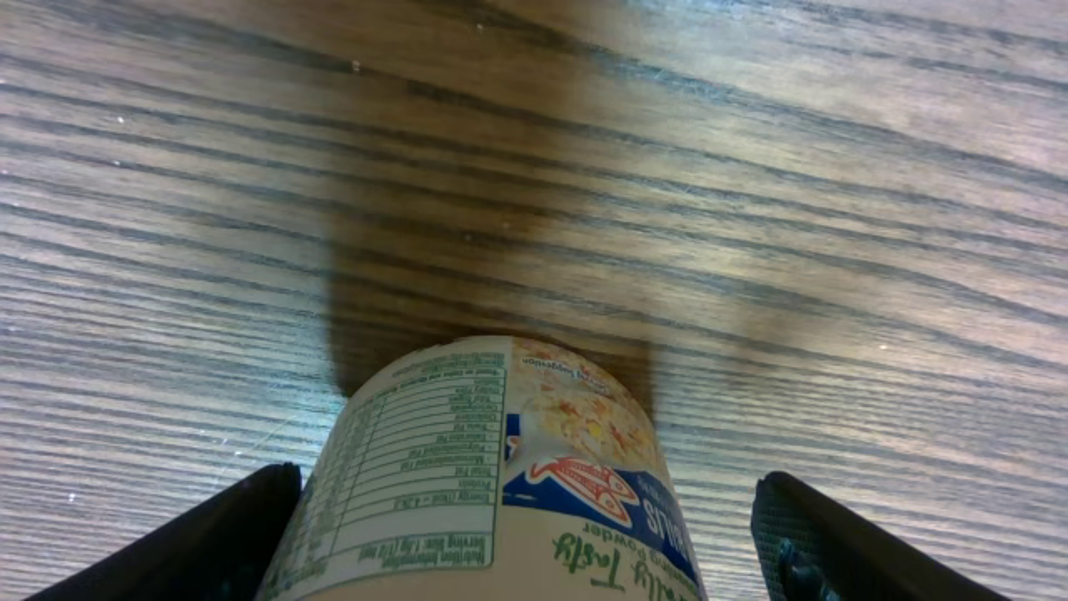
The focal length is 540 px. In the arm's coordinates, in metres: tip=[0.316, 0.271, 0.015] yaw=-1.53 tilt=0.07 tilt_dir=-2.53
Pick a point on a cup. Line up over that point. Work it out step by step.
Cup: at (499, 443)
Going straight down, the gripper lands at: (525, 420)
Gap right in the image ≈ -0.004 m
Gap up in the image ≈ 0.024 m (as if seen from straight overhead; perspective puts the point's pixel below the landing spot)
Image right, in the arm's axes = (cos(yaw), sin(yaw)) = (cos(-1.53), sin(-1.53)) = (0.041, -0.999)
Image up, in the arm's axes = (-sin(yaw), cos(yaw)) = (0.999, 0.041)
Move = gap right × image right + gap up × image up = -0.004 × (0.041, -0.999) + 0.024 × (0.999, 0.041) = (0.024, 0.005) m
Target = tip + move = (0.316, 0.271) + (0.024, 0.005) = (0.340, 0.276) m
Distance to move = √(0.024² + 0.005²) = 0.025 m
Lined up to begin with (within 0.02 m)? 0.025 ≥ 0.02, so no
